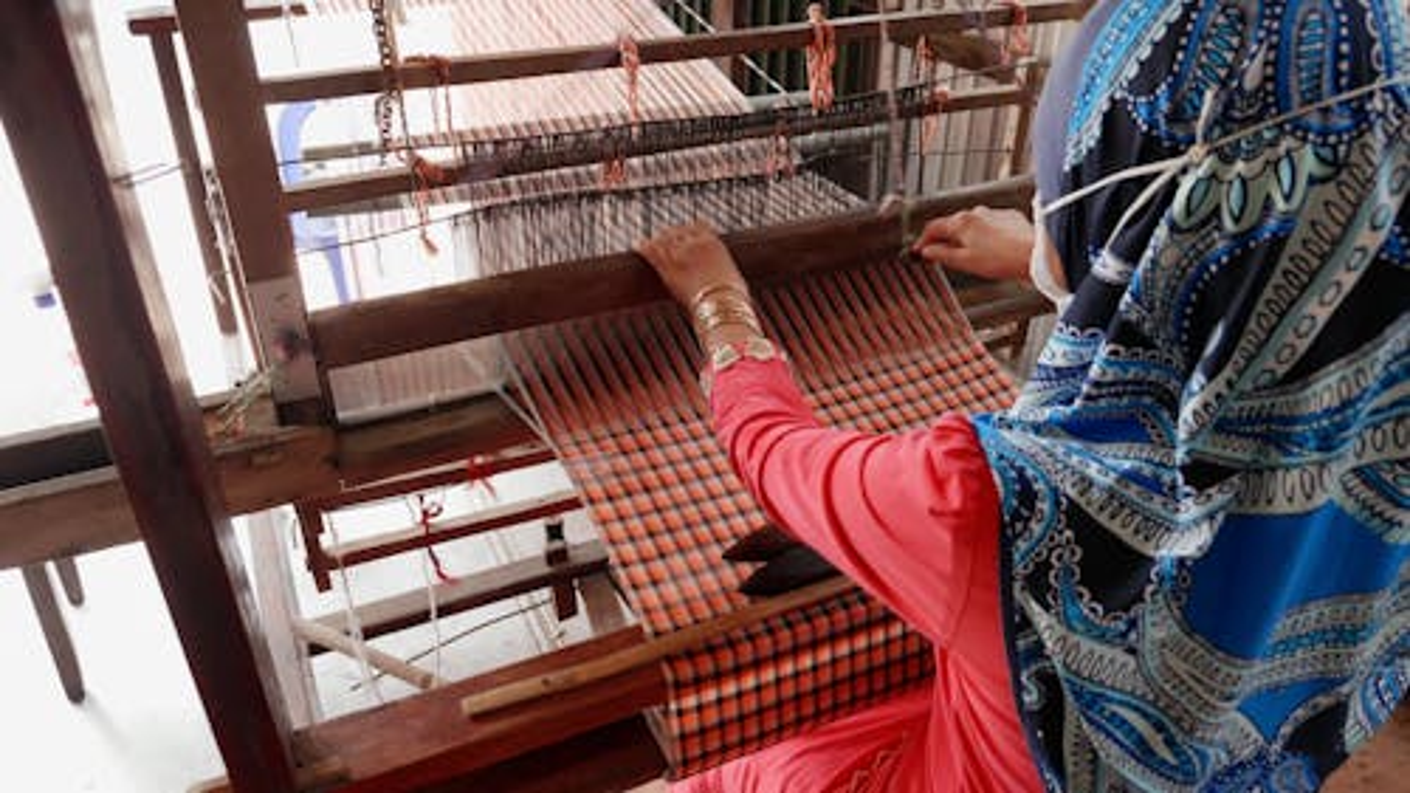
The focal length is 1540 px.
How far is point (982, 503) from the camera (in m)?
1.41
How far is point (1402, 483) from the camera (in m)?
1.39
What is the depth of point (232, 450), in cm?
177.4
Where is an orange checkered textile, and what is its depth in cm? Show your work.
Location: (706, 506)
Edges: (695, 771), (785, 286)
Size in pixels = √((785 − 695)² + (771 − 286)²) = 493 px
Physical size ≈ 60.5 cm
Distance from the camera = focal length × physical size ÷ size in pixels = 1540 × 60.5 ÷ 493 = 189.0 cm
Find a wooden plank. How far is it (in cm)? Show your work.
Location: (641, 145)
Edges: (286, 196), (1019, 88)
Size in pixels = √((1019 − 286)² + (196 − 88)²) = 741 px
Physical size ≈ 93.9 cm
Distance from the camera = focal length × physical size ÷ size in pixels = 1540 × 93.9 ÷ 741 = 195.1 cm
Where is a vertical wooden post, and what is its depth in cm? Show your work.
Location: (195, 184)
Edges: (156, 32), (260, 362)
Size in pixels = √((260 − 156)² + (362 − 32)²) = 346 px
Physical size ≈ 61.0 cm
Distance from the camera = focal length × physical size ÷ size in pixels = 1540 × 61.0 ÷ 346 = 271.5 cm
